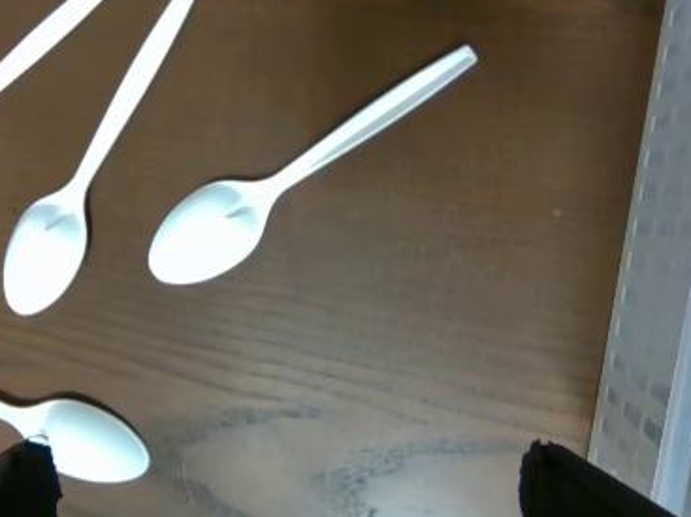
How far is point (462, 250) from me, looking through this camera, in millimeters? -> Approximately 269 mm
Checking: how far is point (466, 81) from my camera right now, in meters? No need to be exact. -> Approximately 0.26 m
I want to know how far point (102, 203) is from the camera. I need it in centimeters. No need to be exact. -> Approximately 27 cm
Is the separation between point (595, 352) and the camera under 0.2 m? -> No
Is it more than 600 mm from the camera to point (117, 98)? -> No
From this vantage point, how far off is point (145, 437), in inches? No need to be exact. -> Approximately 11 in
